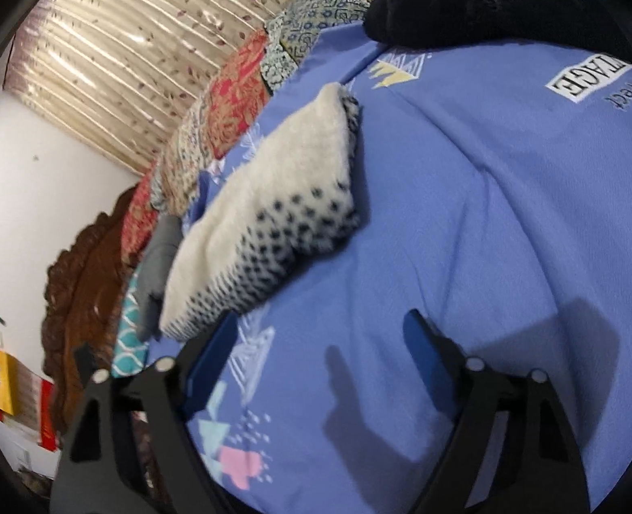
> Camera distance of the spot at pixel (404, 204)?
It's 0.165 metres away.
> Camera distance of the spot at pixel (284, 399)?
It's 0.178 metres away.
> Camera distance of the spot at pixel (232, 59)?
It's 0.624 metres away.
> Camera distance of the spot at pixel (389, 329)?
It's 0.138 metres away.
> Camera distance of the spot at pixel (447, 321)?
It's 0.113 metres away.
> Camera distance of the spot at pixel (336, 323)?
It's 0.173 metres away.
